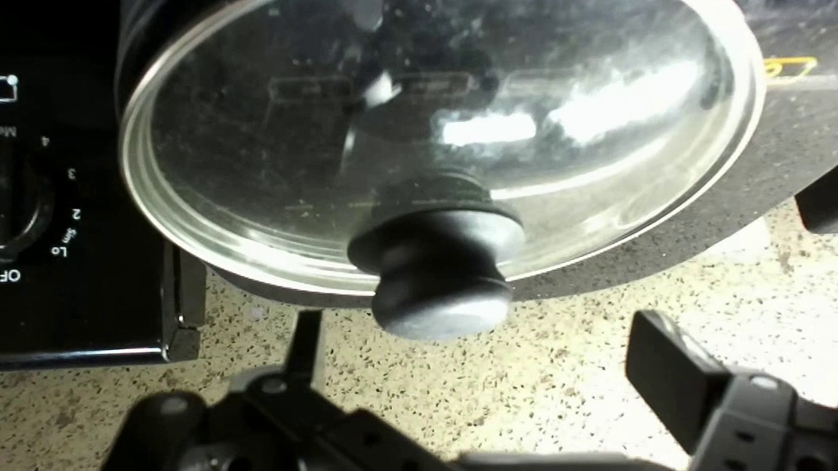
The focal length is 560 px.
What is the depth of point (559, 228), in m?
0.21
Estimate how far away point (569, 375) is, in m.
0.38
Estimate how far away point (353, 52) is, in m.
0.13
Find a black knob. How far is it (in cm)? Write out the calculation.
Position in the image: (434, 251)
Edges: (436, 210), (436, 339)
Apparent size = 339 - 210 = 129 px
True size ≈ 3.9 cm
Depth = focal length · true size / apparent size = 560 · 3.9 / 129 = 16.9 cm
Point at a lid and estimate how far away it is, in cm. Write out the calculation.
Position in the image: (328, 116)
Edges: (120, 147), (743, 147)
Apparent size = 743 - 120 = 623 px
True size ≈ 17.8 cm
Depth = focal length · true size / apparent size = 560 · 17.8 / 623 = 16.0 cm
